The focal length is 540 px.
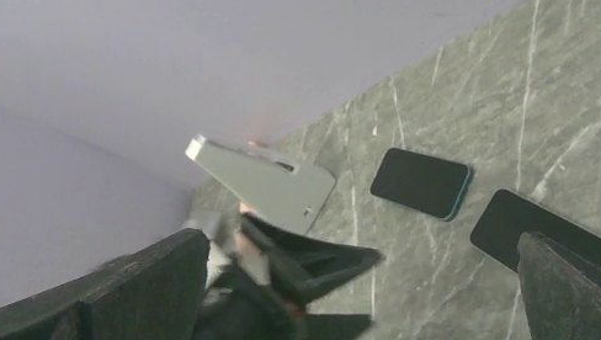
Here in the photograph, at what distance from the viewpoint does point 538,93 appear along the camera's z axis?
1.880 feet

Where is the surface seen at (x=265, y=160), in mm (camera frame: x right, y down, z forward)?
(-45, -13, 747)

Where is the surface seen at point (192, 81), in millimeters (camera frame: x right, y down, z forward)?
(-166, -139, 880)

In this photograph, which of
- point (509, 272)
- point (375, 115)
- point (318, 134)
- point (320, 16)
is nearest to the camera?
point (509, 272)

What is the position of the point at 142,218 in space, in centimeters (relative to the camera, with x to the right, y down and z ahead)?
(-30.4, 9.5, 110.2)

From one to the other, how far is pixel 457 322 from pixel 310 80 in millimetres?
446

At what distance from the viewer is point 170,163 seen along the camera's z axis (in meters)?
1.100

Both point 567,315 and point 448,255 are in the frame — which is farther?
point 448,255

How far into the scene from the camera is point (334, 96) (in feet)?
2.838

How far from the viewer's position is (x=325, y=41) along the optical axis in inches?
30.12

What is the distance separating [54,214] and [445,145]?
0.701 metres

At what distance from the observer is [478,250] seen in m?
0.552

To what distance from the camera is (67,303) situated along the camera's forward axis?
9.6 cm

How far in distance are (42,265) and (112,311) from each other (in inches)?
37.18

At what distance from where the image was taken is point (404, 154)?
0.692 metres

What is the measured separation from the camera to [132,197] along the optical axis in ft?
3.626

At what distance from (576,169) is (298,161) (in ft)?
1.277

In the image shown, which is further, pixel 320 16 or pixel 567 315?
pixel 320 16

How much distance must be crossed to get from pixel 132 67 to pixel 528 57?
58.8cm

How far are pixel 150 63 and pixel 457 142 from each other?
0.486m

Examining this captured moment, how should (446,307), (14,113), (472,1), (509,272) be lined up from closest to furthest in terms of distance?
(509,272)
(446,307)
(472,1)
(14,113)

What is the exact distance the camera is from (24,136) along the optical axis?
1.013 m

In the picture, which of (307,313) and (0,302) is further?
(0,302)
